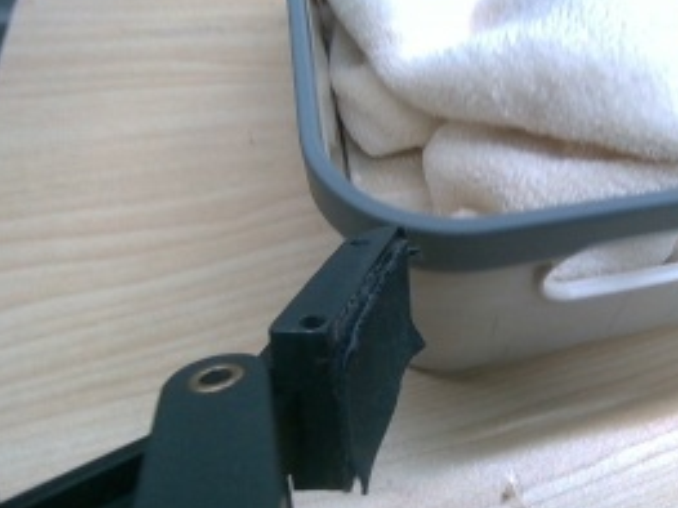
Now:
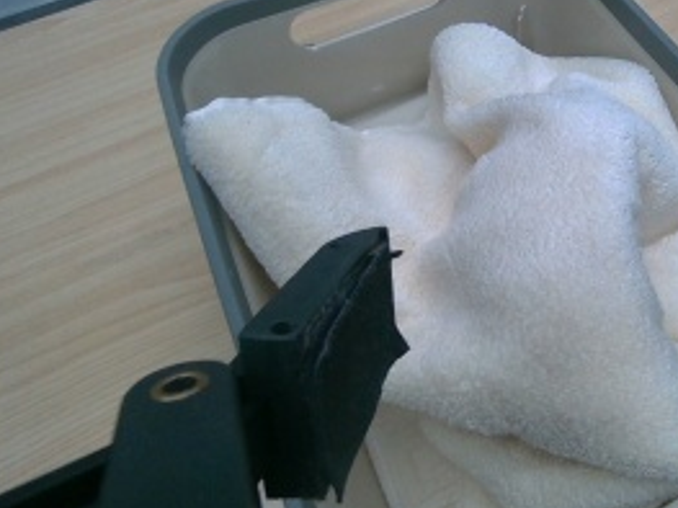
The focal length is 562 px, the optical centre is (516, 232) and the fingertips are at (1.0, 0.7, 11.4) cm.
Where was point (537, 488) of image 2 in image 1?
[544, 173]
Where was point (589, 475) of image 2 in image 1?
[601, 167]
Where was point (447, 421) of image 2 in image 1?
[466, 108]
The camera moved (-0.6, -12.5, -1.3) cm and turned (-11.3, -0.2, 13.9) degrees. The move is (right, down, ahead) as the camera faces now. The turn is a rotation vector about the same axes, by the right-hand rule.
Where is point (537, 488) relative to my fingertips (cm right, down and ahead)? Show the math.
Same point in image 1: (544, 173)
Lens distortion: small
With the camera's turn undone = (544, 173) rotated by (11.3, 0.2, -13.9) degrees = (518, 53)
Shift in y = 53 - 488 = -435 px
Pixels from centre = 53 - 232 = -179 px
Depth = (focal length * move down - pixels from centre * move ahead) / shift = (562 * (-12.5) - (-179) * (-1.3)) / (-435) = (-7025 - 232.7) / (-435) = -7257.7 / (-435) = 16.7 cm
Right of the camera = (x - centre x) * depth / focal length = (537 - 516) * 16.7 / 562 = 0.6 cm
Down from the camera = (y - centre y) * depth / focal length = (488 - 232) * 16.7 / 562 = 7.6 cm
Offset = (right, down, depth) - fingertips = (0.6, 7.6, 16.7) - (1.0, 0.7, 11.4) = (-0.4, 6.9, 5.3) cm
Between the fingers? no
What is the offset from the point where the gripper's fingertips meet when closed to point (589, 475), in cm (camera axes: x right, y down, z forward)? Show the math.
Same point in image 1: (601, 167)
Lens distortion: small
With the camera's turn undone = (601, 167) rotated by (11.3, 0.2, -13.9) degrees = (574, 31)
Shift in y = 31 - 475 = -444 px
Pixels from centre = 31 - 232 = -201 px
Depth = (focal length * move down - pixels from centre * move ahead) / shift = (562 * (-12.5) - (-201) * (-1.3)) / (-444) = (-7025 - 261.3) / (-444) = -7286.3 / (-444) = 16.4 cm
Right of the camera = (x - centre x) * depth / focal length = (589 - 516) * 16.4 / 562 = 2.1 cm
Down from the camera = (y - centre y) * depth / focal length = (475 - 232) * 16.4 / 562 = 7.1 cm
Offset = (right, down, depth) - fingertips = (2.1, 7.1, 16.4) - (1.0, 0.7, 11.4) = (1.1, 6.4, 5.0) cm
Between the fingers? no
